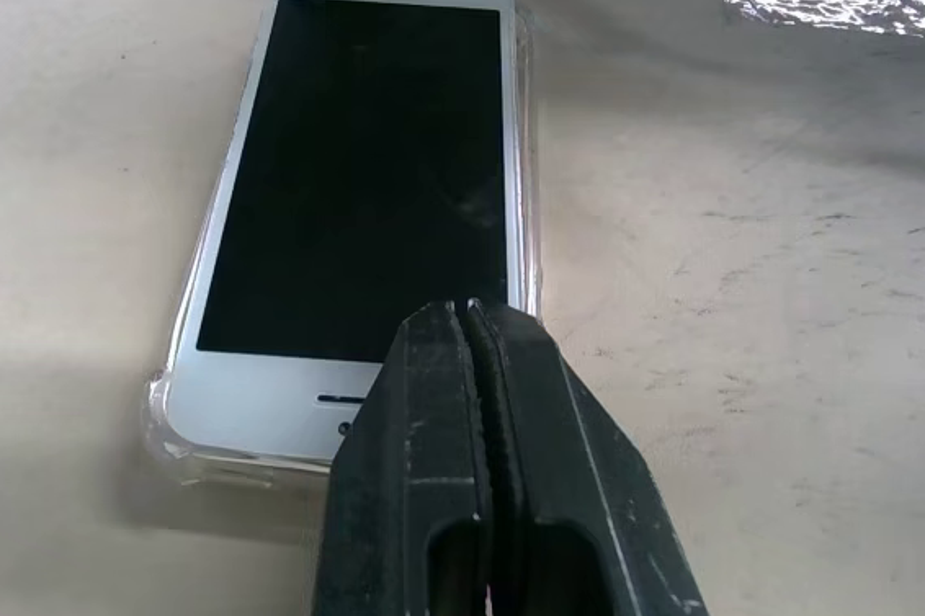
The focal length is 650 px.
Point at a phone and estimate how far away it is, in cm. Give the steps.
Position in the image: (368, 203)
Opposite edges: (208, 218), (530, 231)
Span in pixels = sqrt((530 - 208)^2 + (231 - 218)^2) = 322 px
True span: about 6.1 cm
Depth = focal length * true span / span in pixels = 650 * 6.1 / 322 = 12.3 cm
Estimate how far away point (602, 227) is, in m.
0.13
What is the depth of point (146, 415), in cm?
10.5
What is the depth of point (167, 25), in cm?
16.2
